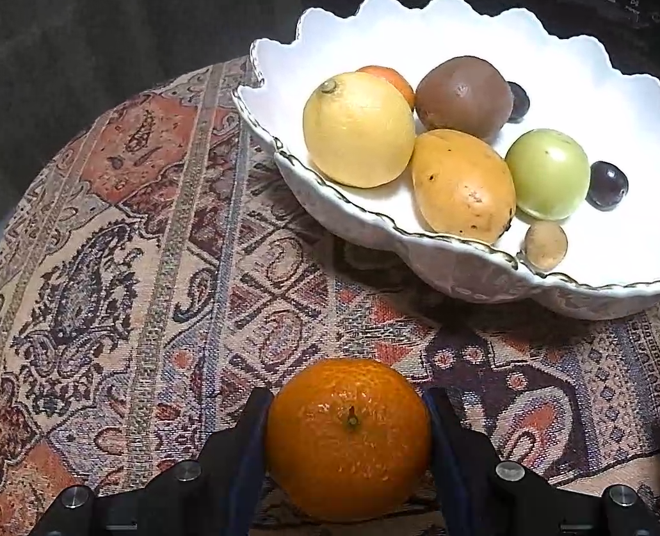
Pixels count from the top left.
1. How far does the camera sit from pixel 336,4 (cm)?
It's roughly 45.5 centimeters from the lens.
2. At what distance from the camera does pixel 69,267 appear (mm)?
I'd say 194 millimeters.
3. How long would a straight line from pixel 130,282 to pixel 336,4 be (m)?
Around 0.470 meters, point to point.
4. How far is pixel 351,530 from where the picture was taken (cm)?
About 11.6 centimeters.
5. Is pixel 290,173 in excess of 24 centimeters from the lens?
No.
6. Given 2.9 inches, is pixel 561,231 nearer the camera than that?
No.
